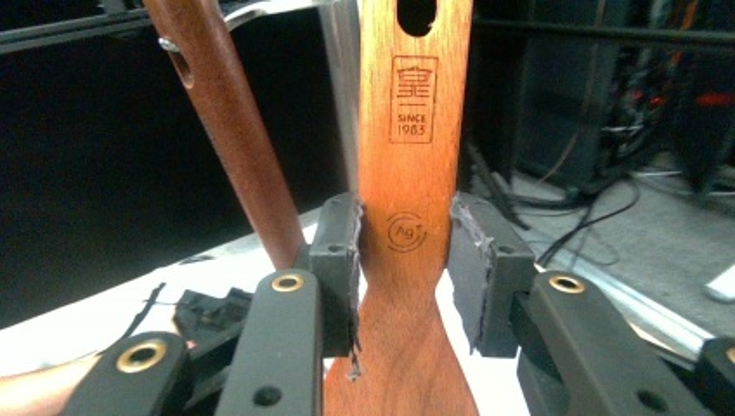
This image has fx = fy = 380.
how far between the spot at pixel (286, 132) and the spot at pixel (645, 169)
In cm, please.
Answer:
161.0cm.
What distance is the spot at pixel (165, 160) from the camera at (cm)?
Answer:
111.2cm.
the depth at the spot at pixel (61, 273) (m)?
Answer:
1.073m.
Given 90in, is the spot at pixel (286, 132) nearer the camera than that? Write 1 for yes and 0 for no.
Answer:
1
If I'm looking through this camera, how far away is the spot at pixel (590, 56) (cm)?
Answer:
127.8cm.
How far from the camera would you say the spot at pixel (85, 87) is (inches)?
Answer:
36.7in.
